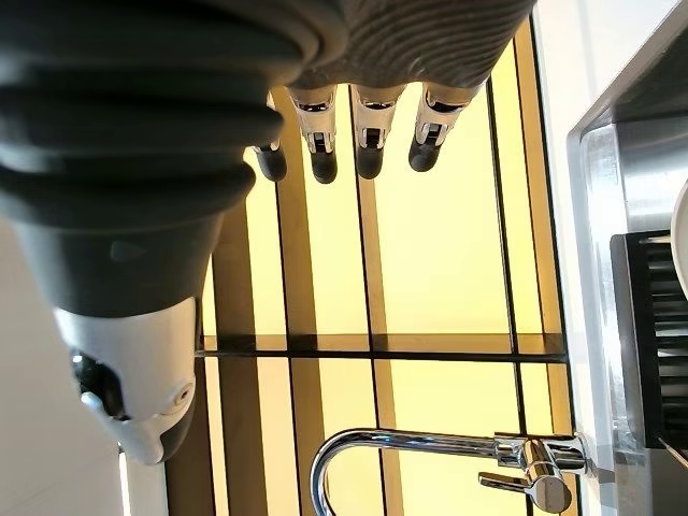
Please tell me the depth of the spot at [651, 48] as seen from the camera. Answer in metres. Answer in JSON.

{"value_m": 0.203}

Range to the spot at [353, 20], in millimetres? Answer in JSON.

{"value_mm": 64}

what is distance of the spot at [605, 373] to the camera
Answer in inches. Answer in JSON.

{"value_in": 12.9}

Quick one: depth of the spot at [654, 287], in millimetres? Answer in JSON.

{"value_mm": 283}

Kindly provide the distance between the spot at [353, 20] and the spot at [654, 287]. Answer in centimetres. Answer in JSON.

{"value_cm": 35.2}

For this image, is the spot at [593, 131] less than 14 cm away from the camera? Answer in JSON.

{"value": false}

